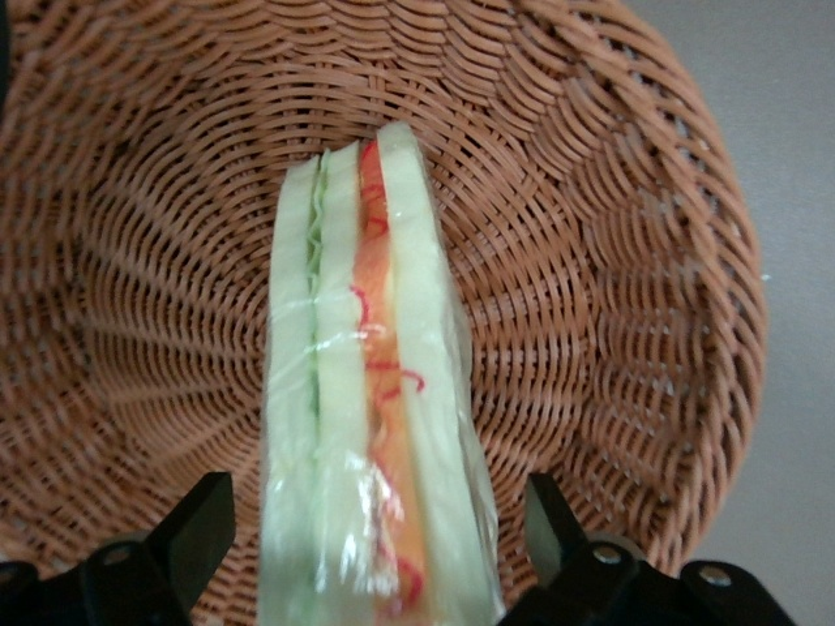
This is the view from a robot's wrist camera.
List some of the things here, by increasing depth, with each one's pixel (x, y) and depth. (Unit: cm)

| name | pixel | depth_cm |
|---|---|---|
| wrapped sandwich | [379, 507] | 11.3 |
| brown wicker basket | [603, 247] | 18.2 |

